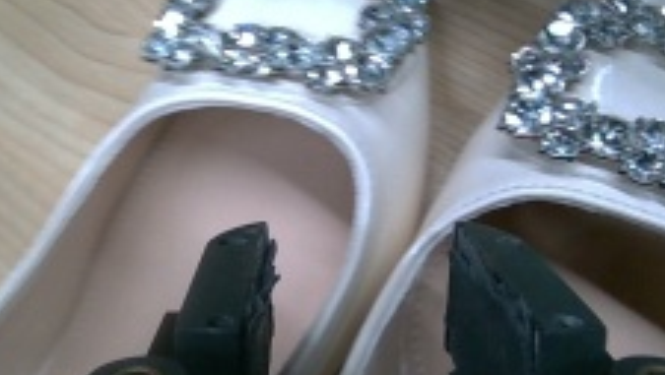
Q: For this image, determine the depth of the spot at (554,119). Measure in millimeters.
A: 111 mm.
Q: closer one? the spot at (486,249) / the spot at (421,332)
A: The spot at (486,249).
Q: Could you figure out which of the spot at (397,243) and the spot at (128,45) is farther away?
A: The spot at (128,45).
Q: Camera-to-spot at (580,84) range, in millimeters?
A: 115 mm.
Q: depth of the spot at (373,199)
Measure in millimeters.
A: 112 mm.
